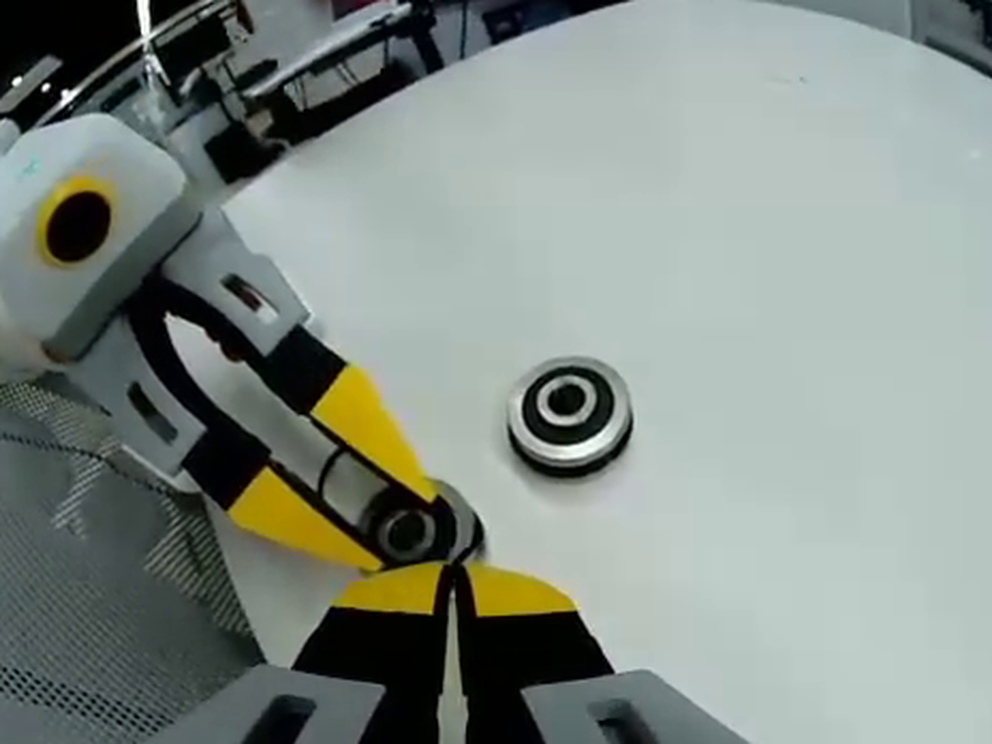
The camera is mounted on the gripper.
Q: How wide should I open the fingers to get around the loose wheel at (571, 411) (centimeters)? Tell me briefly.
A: It's about 4.2 cm across.
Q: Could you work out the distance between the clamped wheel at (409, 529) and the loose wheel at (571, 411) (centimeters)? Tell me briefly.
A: The distance is about 6.5 cm.
